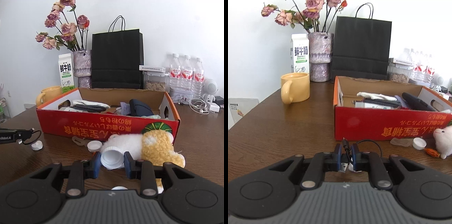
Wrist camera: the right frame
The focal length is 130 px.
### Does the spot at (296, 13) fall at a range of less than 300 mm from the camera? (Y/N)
N.

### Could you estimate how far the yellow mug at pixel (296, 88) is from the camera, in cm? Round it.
Roughly 36 cm.

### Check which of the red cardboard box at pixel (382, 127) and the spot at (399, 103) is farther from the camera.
The spot at (399, 103) is further.

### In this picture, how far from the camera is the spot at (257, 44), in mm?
The depth is 622 mm.

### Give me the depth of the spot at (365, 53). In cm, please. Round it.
Close to 53 cm.

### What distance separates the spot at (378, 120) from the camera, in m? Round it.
Approximately 0.21 m.

